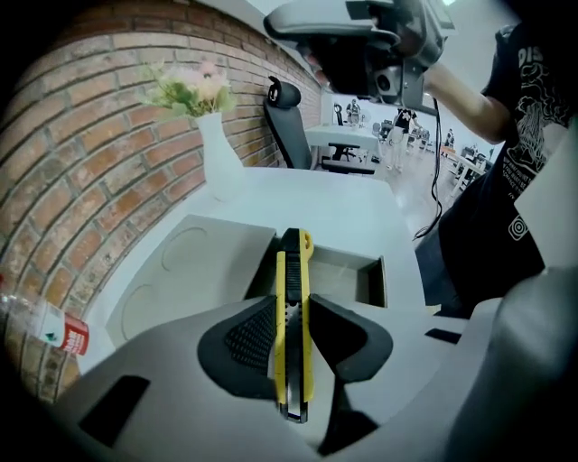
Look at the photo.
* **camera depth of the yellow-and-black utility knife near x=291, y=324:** 93 millimetres
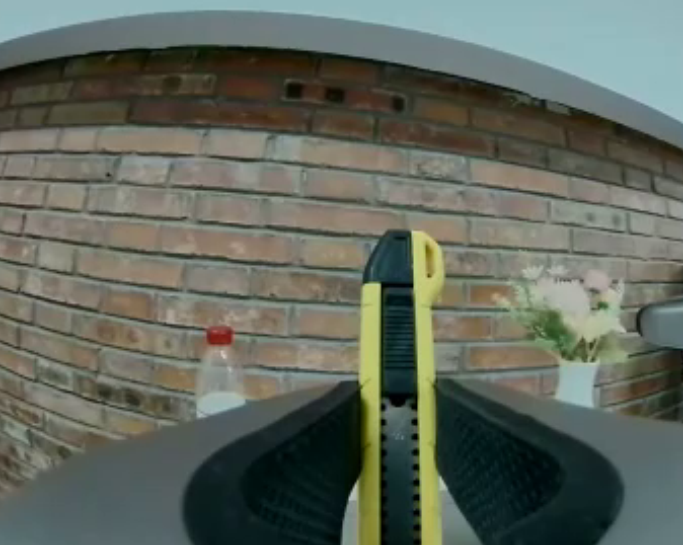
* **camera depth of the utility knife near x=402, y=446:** 101 millimetres
